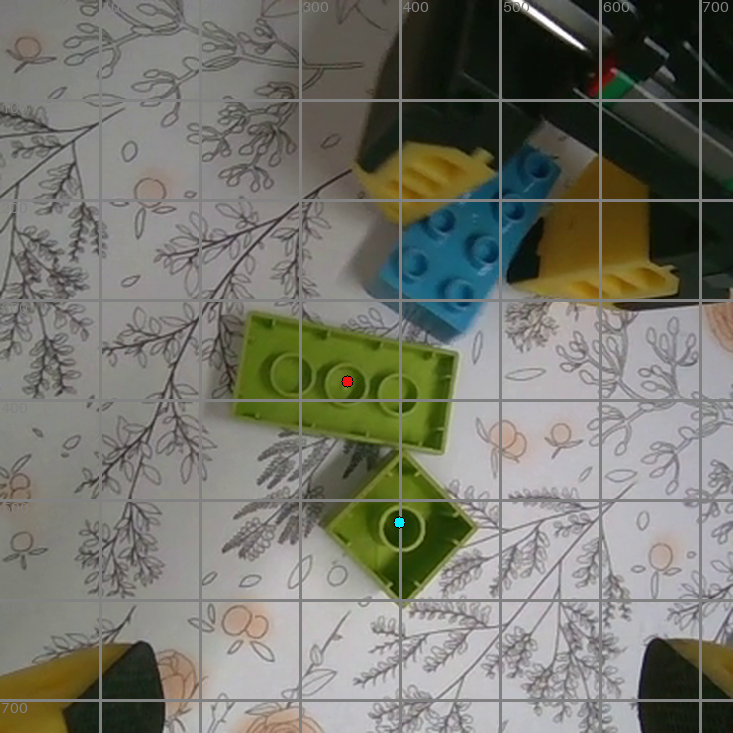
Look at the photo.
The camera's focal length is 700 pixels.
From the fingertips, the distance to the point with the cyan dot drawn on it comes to four inches.
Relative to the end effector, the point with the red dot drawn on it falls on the left.
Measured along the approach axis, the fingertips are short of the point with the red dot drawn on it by five inches.
